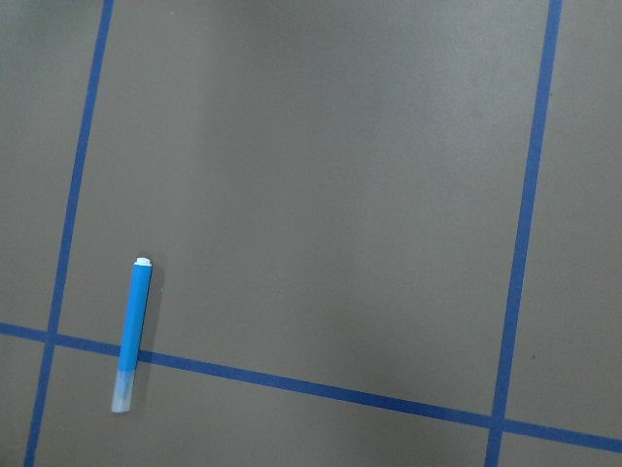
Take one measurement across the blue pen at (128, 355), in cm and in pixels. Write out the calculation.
Actual size ≈ 13.5 cm
Opposite edges: (119, 412), (144, 258)
Apparent size = √((144 - 119)² + (412 - 258)²) = 156 px
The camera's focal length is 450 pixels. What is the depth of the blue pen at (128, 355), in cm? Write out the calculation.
Depth = focal length × actual size / apparent size = 450 × 13.5 / 156 = 38.9 cm
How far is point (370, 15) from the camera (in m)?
0.394
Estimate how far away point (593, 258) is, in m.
0.359
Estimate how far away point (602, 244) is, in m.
0.358
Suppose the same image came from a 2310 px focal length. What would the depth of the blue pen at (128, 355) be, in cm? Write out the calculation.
Depth = focal length × actual size / apparent size = 2310 × 13.5 / 156 = 199.9 cm
